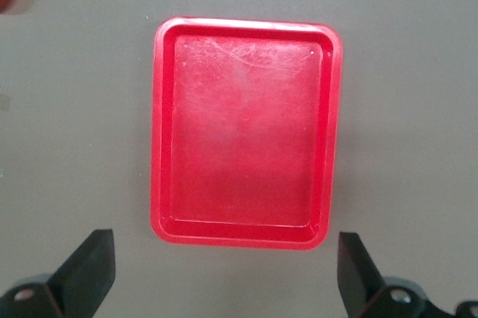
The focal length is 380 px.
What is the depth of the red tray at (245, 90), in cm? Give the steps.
Real size ~ 32.9 cm
Opposite edges: (238, 245), (249, 20)
Size in pixels = sqrt((249 - 238)**2 + (245 - 20)**2) = 225 px
Distance = focal length * real size / size in pixels = 380 * 32.9 / 225 = 55.6 cm
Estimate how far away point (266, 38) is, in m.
0.558
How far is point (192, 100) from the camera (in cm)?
57.0
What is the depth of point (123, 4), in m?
0.558
